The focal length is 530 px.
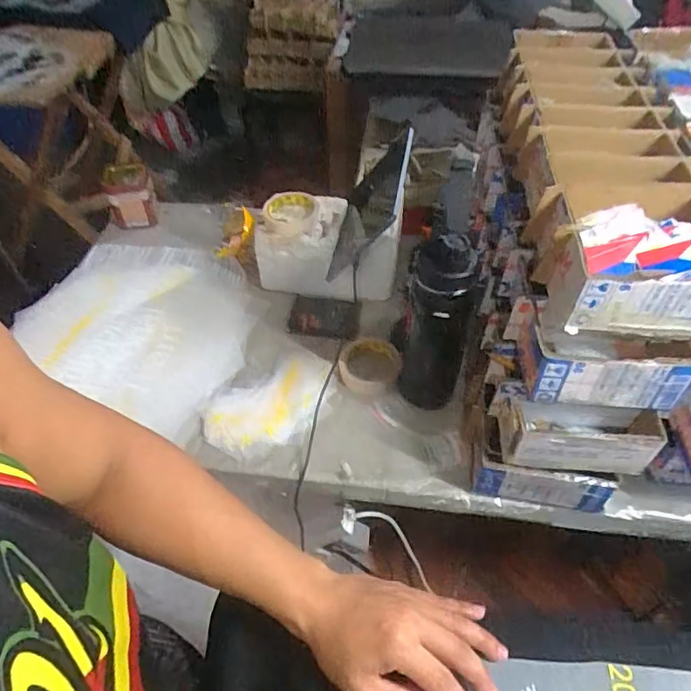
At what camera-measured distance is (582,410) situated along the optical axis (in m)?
0.614

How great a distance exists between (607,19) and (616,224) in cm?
146.0

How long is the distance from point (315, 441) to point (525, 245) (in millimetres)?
375

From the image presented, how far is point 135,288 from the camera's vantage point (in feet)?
3.171

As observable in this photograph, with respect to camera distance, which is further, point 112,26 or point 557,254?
point 112,26

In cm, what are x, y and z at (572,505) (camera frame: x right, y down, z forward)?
(27.5, 19.4, 64.0)

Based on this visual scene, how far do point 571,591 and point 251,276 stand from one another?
750 mm

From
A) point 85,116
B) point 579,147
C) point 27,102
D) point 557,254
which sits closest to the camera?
point 557,254

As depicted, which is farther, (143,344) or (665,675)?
(143,344)

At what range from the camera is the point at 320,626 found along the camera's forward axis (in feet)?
1.359

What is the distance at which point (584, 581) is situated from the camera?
80.1cm

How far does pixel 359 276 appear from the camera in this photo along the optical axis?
87.4 cm

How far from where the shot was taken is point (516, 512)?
0.678 metres

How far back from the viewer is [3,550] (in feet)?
0.706

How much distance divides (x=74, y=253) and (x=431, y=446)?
70.03 inches

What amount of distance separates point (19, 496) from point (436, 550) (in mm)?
743

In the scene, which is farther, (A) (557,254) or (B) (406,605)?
(A) (557,254)

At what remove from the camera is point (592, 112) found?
694 mm

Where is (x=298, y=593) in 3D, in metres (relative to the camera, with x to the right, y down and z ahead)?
(-0.037, 0.198, 0.421)

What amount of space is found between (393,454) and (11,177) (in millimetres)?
1845

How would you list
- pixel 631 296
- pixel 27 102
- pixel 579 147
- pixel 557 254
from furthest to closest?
pixel 27 102 > pixel 579 147 > pixel 557 254 > pixel 631 296

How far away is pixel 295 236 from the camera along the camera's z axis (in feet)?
2.850

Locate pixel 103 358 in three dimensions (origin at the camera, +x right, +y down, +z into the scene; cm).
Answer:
(-37.6, 2.0, 82.0)
